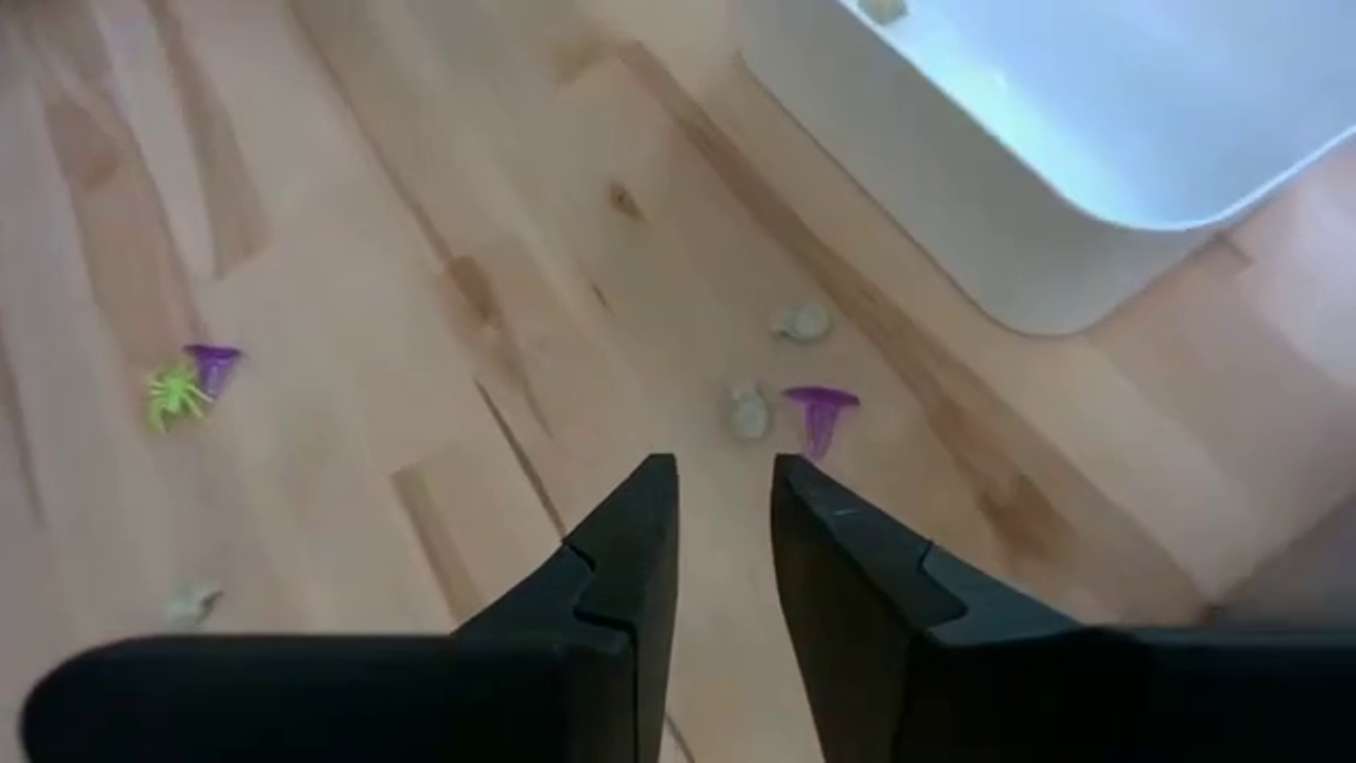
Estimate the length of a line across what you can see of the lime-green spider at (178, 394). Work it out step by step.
True size ≈ 2.3 cm
Endpoints: (149, 408), (198, 386)
Size in pixels = √((198 - 149)² + (408 - 386)²) = 54 px
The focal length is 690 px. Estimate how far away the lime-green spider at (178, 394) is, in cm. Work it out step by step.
Distance from the camera = focal length · true size / size in pixels = 690 · 2.3 / 54 = 29.4 cm
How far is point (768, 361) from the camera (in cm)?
23.4
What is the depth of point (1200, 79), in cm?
23.2
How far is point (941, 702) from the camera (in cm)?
5.6
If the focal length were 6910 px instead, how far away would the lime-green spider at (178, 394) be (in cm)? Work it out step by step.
Distance from the camera = focal length · true size / size in pixels = 6910 · 2.3 / 54 = 294.3 cm
